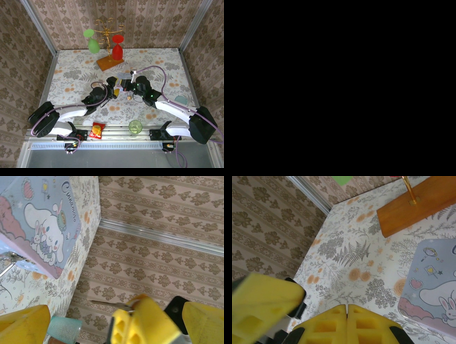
Q: Relative to my fingertips, how far to the side is the pale-blue tin at pixel column 38, row 228? I need it in m. No need to be exact. Number only. Count right as positive.
A: -0.09
Q: I want to know how far the pale-blue tin at pixel column 38, row 228 is from the camera. I need it in m. No need to be exact. Number only.
A: 0.16
Q: Where is the pale-blue tin at pixel column 38, row 228 vertically relative to where my hand is pointing, in the wrist camera image? I need it in m. No need to be exact. Number only. Positive means down.
A: -0.03
